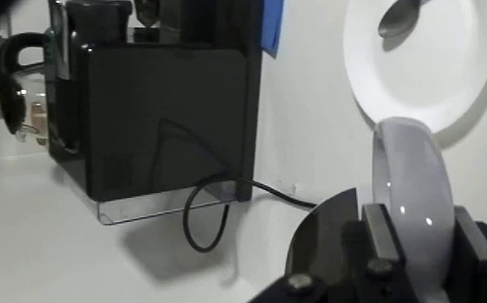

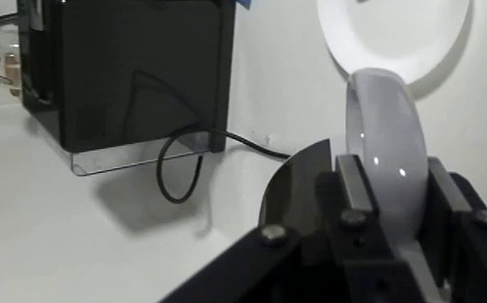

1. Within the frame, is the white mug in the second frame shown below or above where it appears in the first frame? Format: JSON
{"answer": "above"}
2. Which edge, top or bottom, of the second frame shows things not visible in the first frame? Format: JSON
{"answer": "bottom"}
